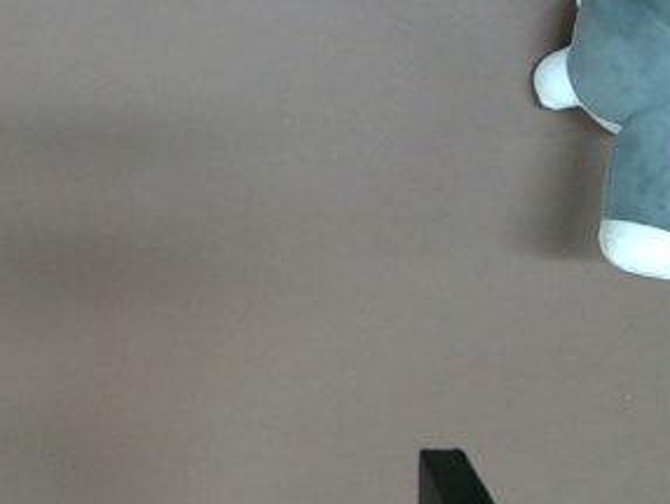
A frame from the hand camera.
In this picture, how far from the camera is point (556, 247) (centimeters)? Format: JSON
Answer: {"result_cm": 67.3}
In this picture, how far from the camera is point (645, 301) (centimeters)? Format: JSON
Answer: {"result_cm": 69.3}
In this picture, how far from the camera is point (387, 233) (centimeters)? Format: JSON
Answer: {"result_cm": 65.7}
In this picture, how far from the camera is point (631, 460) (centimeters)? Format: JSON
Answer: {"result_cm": 73.1}
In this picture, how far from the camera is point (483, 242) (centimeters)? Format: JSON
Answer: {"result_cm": 66.7}
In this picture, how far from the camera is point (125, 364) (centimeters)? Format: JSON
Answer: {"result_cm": 66.6}
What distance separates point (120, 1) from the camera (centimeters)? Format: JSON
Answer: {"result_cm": 58.7}
